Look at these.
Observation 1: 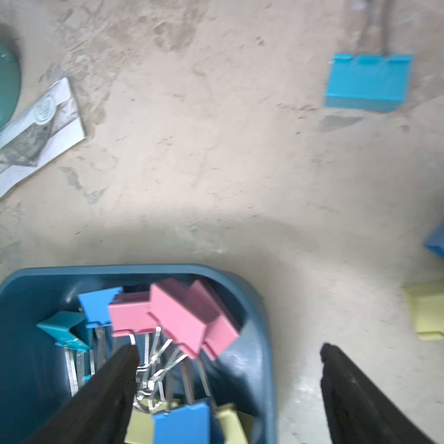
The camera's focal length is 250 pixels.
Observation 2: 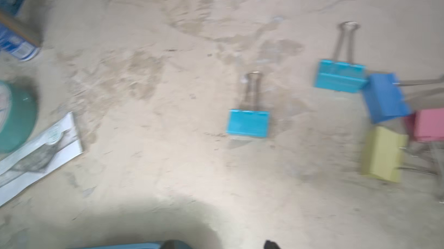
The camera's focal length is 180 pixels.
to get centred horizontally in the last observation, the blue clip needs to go left.
